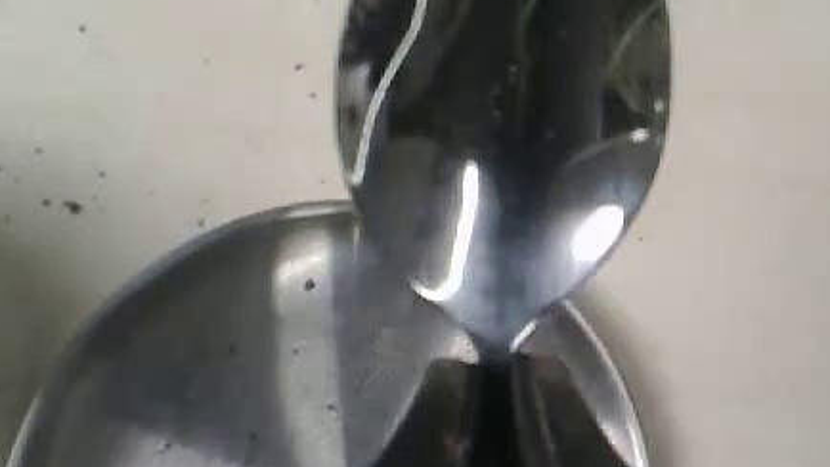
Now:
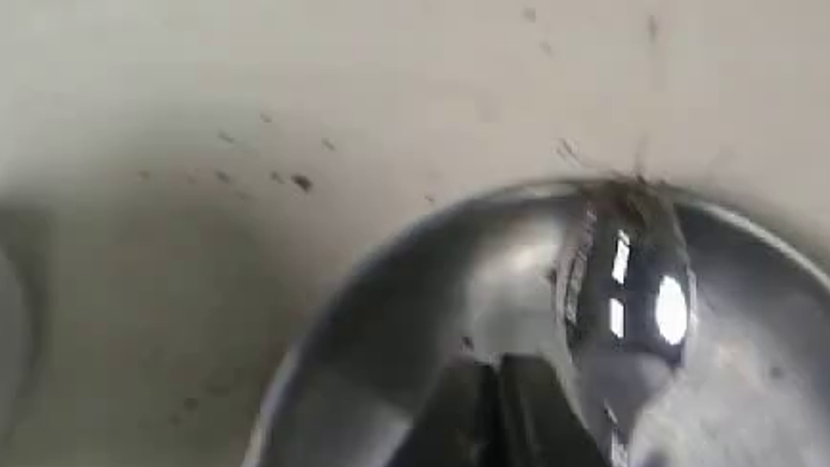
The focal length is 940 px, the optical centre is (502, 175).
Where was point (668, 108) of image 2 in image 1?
hidden
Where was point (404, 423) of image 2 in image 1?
[170, 430]
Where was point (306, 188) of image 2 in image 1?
[76, 212]
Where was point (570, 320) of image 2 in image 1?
[330, 327]
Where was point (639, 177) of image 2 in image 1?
hidden
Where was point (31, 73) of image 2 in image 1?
out of view
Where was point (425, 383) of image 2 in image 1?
[192, 392]
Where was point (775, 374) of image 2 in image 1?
hidden
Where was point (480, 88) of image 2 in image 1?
[250, 125]
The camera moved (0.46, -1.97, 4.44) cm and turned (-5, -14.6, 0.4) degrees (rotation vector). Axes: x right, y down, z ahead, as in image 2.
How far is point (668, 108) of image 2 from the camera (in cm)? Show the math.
In image 1: hidden, so can't triangulate
Depth by eye ≈ 29.6 cm
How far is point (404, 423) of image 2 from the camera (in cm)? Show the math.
In image 1: (170, 430)
Lens distortion: small
With the camera's turn undone = (170, 430) rotated by (5, 14.6, -0.4) degrees = (427, 334)
Parallax in y = 334 − 423 = -89 px
Pixels from centre = 334 − 175 = 159 px
Depth = (focal length × move down − pixels from centre × move ahead) / parallax = (940 × (-1.97) − 159 × 4.44) / (-89) = (-1851.8 − 705.96) / (-89) = -2557.76 / (-89) = 28.7 cm
